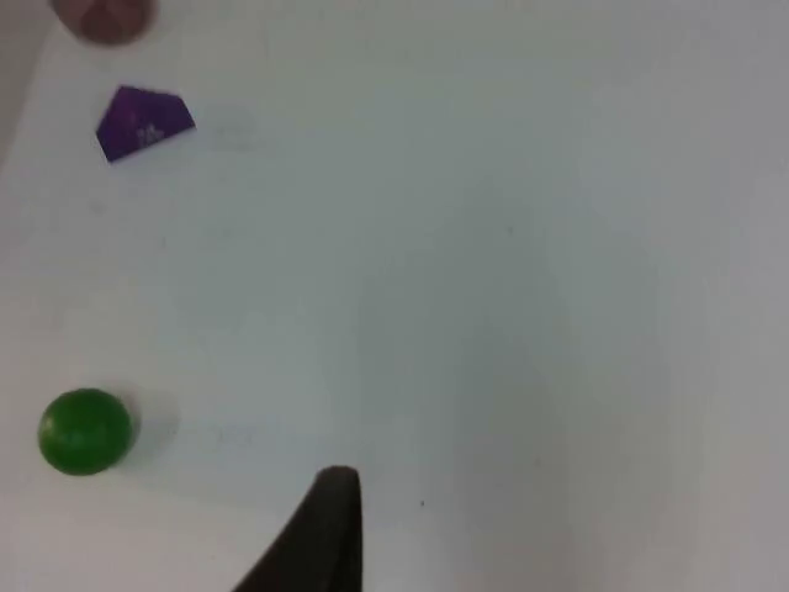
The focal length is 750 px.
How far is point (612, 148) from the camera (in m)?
0.473
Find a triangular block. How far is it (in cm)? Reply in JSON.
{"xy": [146, 122], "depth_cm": 47.5}
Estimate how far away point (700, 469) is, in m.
0.391
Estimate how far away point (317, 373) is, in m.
0.421
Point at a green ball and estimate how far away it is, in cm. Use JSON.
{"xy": [85, 429], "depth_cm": 37.5}
